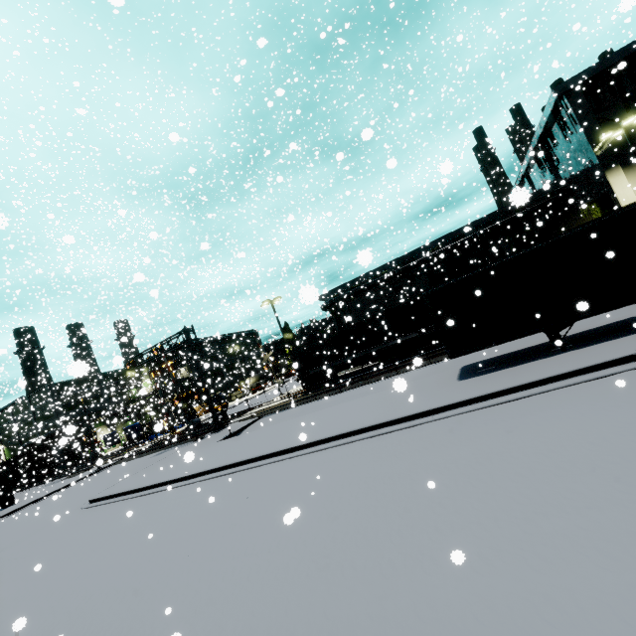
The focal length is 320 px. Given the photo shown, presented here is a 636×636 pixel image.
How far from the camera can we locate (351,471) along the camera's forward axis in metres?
8.40

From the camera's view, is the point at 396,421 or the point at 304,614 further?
the point at 396,421

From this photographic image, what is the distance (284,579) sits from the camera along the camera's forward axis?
515cm

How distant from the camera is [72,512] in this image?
17438mm

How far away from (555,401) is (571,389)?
0.84 m

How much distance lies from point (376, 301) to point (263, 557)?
3934cm

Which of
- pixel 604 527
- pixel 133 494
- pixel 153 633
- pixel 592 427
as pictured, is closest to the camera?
pixel 604 527

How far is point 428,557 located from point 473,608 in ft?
3.19

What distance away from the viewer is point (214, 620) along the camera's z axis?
4859 millimetres

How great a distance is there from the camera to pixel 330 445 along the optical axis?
36.2ft

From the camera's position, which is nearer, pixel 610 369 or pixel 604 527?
pixel 604 527

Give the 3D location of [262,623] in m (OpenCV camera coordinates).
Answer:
(-0.77, 4.25, 4.42)

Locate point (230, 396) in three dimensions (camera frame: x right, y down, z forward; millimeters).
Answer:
(-19135, 16973, 69188)

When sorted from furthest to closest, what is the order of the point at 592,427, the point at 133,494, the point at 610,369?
the point at 133,494 > the point at 610,369 > the point at 592,427

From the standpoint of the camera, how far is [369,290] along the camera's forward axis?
44.0m

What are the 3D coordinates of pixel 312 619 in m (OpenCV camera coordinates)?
(-0.07, 3.95, 4.17)

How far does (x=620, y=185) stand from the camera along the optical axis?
24.2 metres

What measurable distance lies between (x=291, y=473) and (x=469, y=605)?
7.14 meters

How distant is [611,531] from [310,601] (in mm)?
3941

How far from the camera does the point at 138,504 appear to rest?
533 inches

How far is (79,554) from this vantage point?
10.2 meters

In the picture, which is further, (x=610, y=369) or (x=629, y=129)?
(x=629, y=129)

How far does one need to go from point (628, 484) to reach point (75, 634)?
9616 mm
